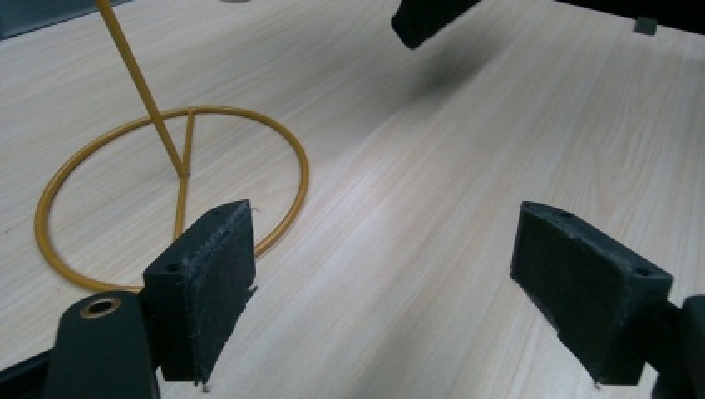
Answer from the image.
(1) Estimate how far from the lens the point at (393, 132) is.
Solution: 27.9 cm
(2) I'd like the distance from the camera to the point at (644, 268).
Solution: 6.5 cm
(3) Depth of the point at (258, 336) from the viewer?
Solution: 17.3 cm
(4) I'd like the distance from the camera to the point at (183, 223).
Solution: 21.7 cm
(5) Is the point at (283, 315) or the point at (675, 73) the nearer one?
Solution: The point at (283, 315)
(6) From the camera's point of view, is the point at (73, 102) more than 70 cm away? (Y/N)
Solution: N
(7) Distance between the point at (73, 102) and the point at (393, 132) please
Solution: 26.1 cm
(8) How much is the distance from the point at (644, 268) to the point at (283, 315)?
Solution: 15.2 cm
